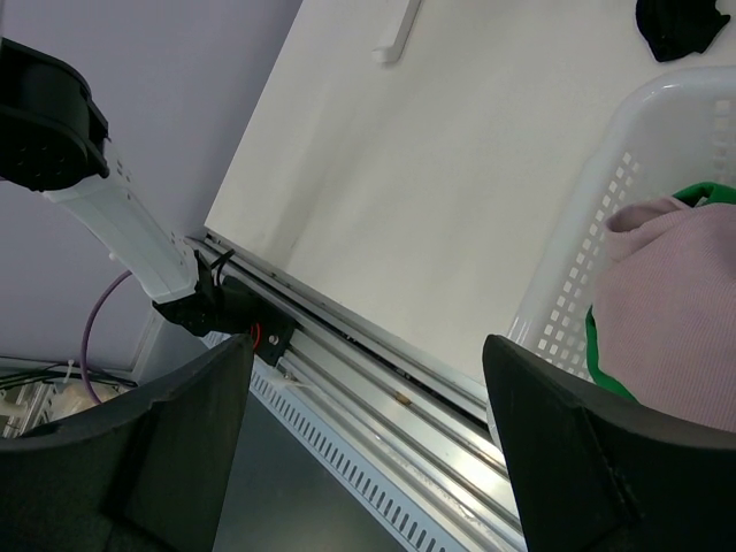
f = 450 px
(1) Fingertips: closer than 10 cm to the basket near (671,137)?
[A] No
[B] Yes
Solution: [A]
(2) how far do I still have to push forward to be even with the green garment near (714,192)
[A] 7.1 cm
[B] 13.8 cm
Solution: [B]
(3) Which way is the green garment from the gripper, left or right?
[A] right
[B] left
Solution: [A]
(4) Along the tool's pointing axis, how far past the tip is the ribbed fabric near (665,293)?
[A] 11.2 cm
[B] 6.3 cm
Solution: [B]
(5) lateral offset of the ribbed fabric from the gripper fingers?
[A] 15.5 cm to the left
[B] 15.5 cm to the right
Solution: [B]
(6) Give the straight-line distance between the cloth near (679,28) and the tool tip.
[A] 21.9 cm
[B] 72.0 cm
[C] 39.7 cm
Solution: [C]
